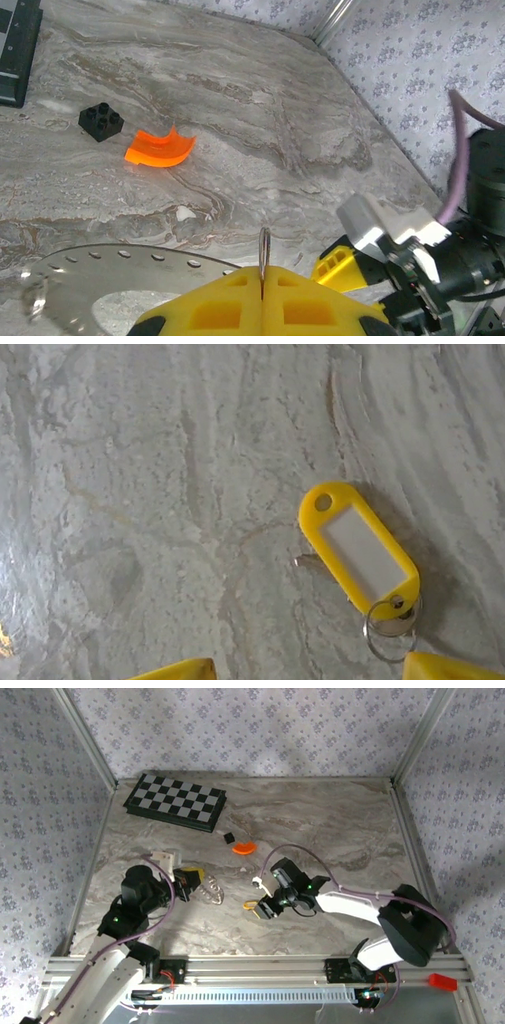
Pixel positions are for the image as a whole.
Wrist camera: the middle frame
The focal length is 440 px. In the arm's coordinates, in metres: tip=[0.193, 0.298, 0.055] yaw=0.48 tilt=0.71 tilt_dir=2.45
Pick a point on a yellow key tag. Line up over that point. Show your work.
Yellow key tag: pixel (358, 547)
Where the gripper would land: (355, 653)
Offset right in the image ≈ 0.003 m
Offset up in the image ≈ 0.032 m
Image right, in the arm's axes = (cos(yaw), sin(yaw)) = (cos(0.48), sin(0.48)) = (0.887, 0.462)
Image up, in the arm's axes = (-sin(yaw), cos(yaw)) = (-0.462, 0.887)
Move = offset right × image right + offset up × image up = 0.003 × (0.887, 0.462) + 0.032 × (-0.462, 0.887) = (-0.012, 0.030) m
New position = tip + move = (0.193, 0.298) + (-0.012, 0.030) = (0.181, 0.328) m
Length of the move = √((-0.012)² + 0.030²) = 0.032 m
Lined up before moving (within 0.02 m)? 0.032 ≥ 0.02, so no
